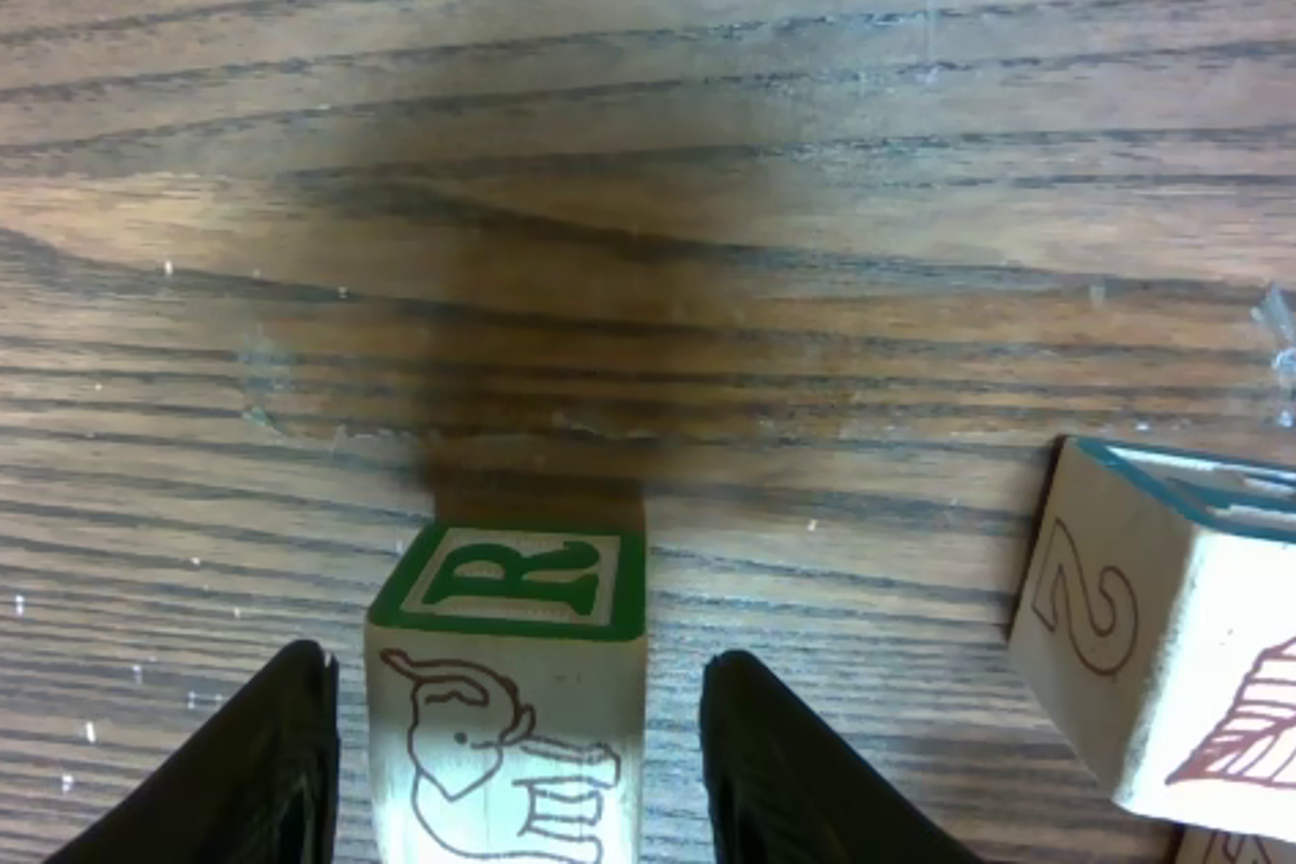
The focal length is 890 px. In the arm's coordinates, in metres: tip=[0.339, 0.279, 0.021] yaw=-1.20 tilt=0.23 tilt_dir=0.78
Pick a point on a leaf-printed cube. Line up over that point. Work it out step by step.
Leaf-printed cube: at (1220, 608)
Spot straight below the gripper: (539, 693)
Error right in the image ≈ 0.063 m
Error up in the image ≈ 0.016 m
Image right, in the arm's axes = (cos(yaw), sin(yaw)) = (cos(-1.20), sin(-1.20)) = (0.362, -0.932)
Image up, in the arm's axes = (-sin(yaw), cos(yaw)) = (0.932, 0.362)
Move = error right × image right + error up × image up = 0.063 × (0.362, -0.932) + 0.016 × (0.932, 0.362) = (0.038, -0.053) m
Target = tip + move = (0.339, 0.279) + (0.038, -0.053) = (0.377, 0.226) m
Distance to move = √(0.038² + (-0.053)²) = 0.065 m
Already lined up (within 0.02 m)? 0.065 ≥ 0.02, so no
